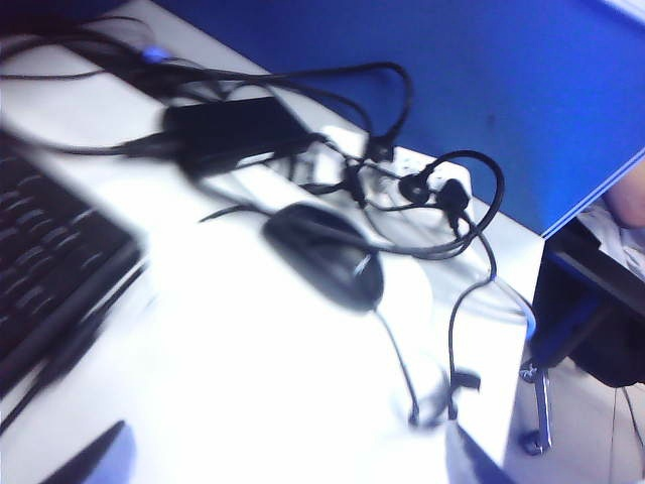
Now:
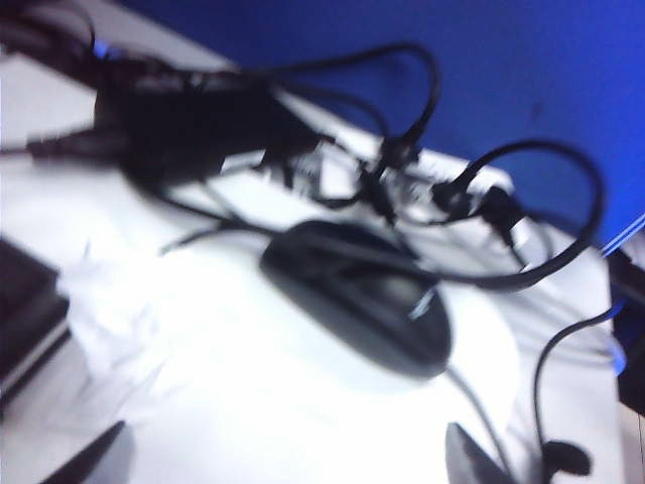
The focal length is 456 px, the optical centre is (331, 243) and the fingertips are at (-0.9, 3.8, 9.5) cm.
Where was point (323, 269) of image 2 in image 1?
[299, 239]
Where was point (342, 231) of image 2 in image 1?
[317, 214]
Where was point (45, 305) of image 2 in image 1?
[129, 251]
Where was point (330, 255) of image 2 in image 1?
[303, 230]
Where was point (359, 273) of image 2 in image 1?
[321, 243]
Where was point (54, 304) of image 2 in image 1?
[133, 252]
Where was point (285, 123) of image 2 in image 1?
[287, 128]
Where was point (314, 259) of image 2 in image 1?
[294, 232]
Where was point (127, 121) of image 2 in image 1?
[182, 130]
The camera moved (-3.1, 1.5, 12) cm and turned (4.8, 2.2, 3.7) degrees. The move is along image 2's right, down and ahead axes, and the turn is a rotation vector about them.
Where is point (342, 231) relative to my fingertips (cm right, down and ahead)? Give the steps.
Match in image 1: (317, 214)
Lens distortion: small
With the camera's turn undone = (317, 214) rotated by (-4.8, -2.2, -3.7) degrees = (299, 254)
Parallax in x = 299 - 342 = -43 px
Pixels from centre = 299 - 331 = -32 px
Depth = (focal length · move right - pixels from centre · move ahead) / parallax = (456 · (-3.1) - (-32) · 12) / (-43) = (-1413.6 - (-384)) / (-43) = -1029.6 / (-43) = 23.9 cm
Right of the camera = (x - centre x) · depth / focal length = (342 - 331) · 23.9 / 456 = 0.6 cm
Down from the camera = (y - centre y) · depth / focal length = (231 - 243) · 23.9 / 456 = -0.6 cm
Offset = (right, down, depth) - fingertips = (0.6, -0.6, 23.9) - (-0.9, 3.8, 9.5) = (1.5, -4.4, 14.4) cm
Is that point where the fingertips would close? no
